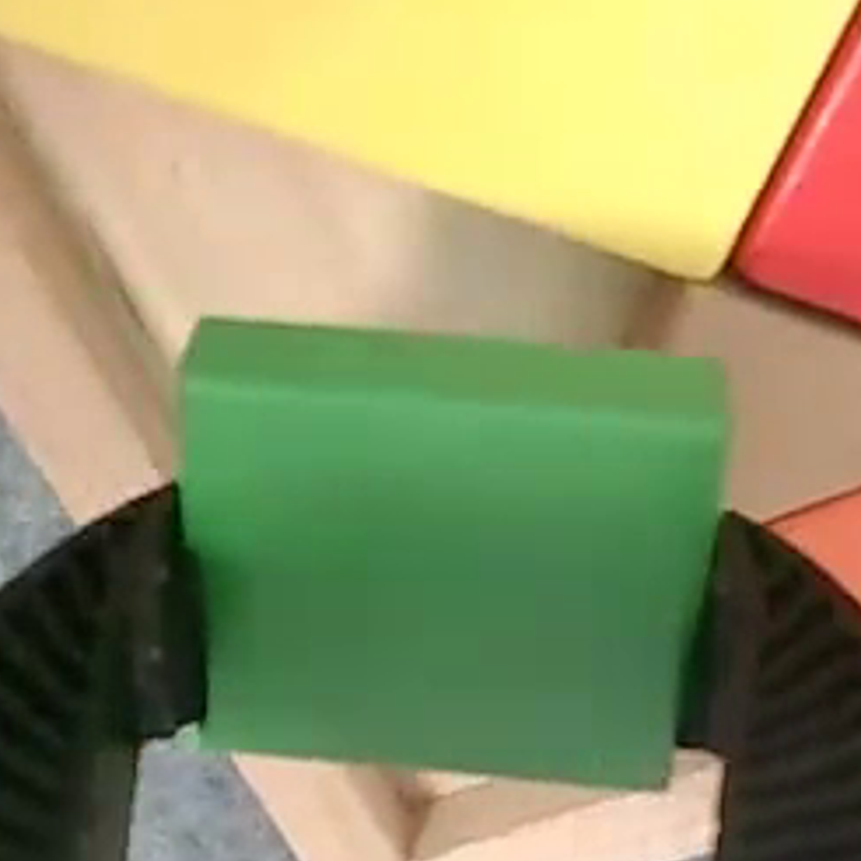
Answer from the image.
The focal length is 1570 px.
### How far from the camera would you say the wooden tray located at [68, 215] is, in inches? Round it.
5 inches

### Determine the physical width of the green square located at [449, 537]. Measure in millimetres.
38 millimetres

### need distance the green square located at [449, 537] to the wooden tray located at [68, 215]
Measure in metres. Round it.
0.05 metres

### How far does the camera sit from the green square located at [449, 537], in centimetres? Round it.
11 centimetres

